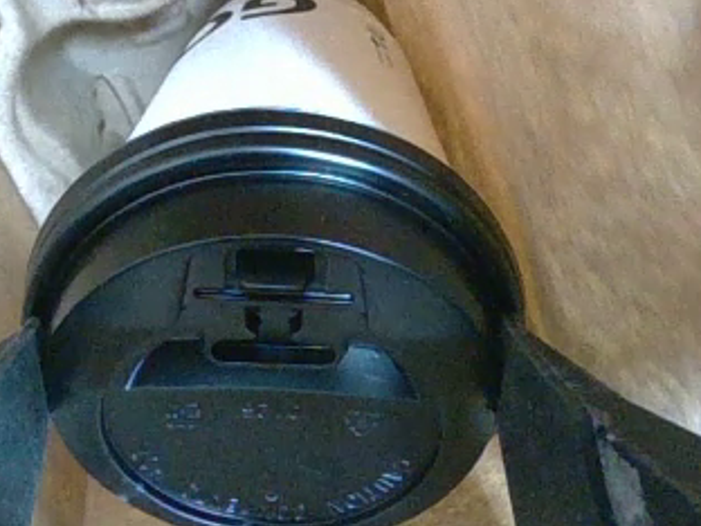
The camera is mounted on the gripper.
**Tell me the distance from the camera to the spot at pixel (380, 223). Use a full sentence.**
From the lens, the spot at pixel (380, 223) is about 13.1 cm away.

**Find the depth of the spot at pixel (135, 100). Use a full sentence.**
The range from the camera to the spot at pixel (135, 100) is 26.0 cm.

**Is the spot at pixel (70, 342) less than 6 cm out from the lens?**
no

